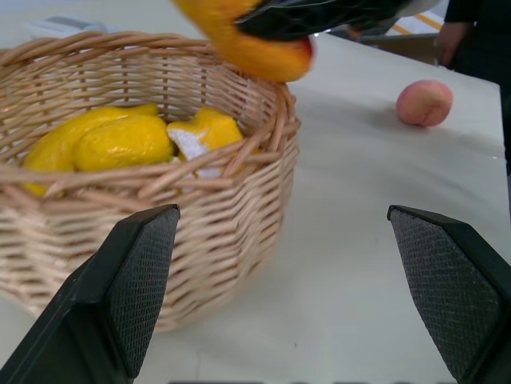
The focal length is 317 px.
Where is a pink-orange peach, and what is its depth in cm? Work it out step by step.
Pixel: (423, 103)
Edges: (424, 80), (424, 127)
Size in the image = 127 − 80 = 47 px
Physical size ≈ 5.9 cm
Depth = focal length × physical size ÷ size in the image = 317 × 5.9 ÷ 47 = 39.8 cm
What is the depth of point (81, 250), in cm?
12.6
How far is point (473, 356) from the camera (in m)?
0.064
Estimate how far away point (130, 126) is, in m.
0.237
